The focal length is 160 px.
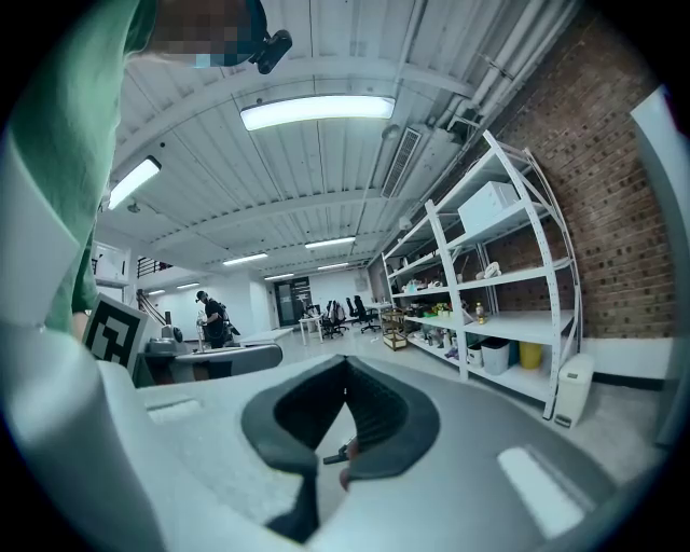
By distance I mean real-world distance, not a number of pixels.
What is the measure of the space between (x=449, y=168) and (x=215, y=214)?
3614 mm

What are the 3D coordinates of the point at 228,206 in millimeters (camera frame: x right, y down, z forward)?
(-1957, -1119, 2165)

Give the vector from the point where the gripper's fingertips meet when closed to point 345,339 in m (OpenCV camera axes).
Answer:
(-0.074, 1.727, 4.228)

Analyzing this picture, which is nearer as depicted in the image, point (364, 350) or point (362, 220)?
point (364, 350)

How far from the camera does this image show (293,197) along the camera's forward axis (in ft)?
8.015

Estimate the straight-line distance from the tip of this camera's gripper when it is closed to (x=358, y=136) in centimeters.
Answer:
219.6

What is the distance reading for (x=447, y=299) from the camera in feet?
7.636

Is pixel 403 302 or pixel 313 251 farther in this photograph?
pixel 313 251

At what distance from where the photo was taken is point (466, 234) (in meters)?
1.199

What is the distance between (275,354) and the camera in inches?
5.97

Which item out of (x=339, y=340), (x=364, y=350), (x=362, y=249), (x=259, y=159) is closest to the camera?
(x=259, y=159)

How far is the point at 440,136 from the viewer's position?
1.256 m

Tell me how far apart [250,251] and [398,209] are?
3979mm

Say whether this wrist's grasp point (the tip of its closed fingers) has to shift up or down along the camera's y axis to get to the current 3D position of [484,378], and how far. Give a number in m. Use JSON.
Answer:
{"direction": "down", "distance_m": 0.984}

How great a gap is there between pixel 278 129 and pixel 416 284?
9.037ft

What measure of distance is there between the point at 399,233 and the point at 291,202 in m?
2.666

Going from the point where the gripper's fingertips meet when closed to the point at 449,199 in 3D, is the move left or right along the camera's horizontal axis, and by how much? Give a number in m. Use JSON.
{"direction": "right", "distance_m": 0.962}

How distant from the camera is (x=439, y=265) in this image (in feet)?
8.128

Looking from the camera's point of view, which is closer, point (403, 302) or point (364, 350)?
point (364, 350)

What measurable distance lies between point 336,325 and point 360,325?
148.8cm

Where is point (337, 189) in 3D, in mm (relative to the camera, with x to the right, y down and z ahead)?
(-171, -1408, 2465)

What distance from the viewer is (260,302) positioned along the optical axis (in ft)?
15.420

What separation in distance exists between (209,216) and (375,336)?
4.409 meters

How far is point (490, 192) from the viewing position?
34.31 inches

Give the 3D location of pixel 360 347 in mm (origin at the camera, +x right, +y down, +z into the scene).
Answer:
(264, 1575, 3338)

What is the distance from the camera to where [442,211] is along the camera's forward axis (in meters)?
1.579

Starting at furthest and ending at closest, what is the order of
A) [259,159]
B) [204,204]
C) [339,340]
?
[339,340]
[204,204]
[259,159]
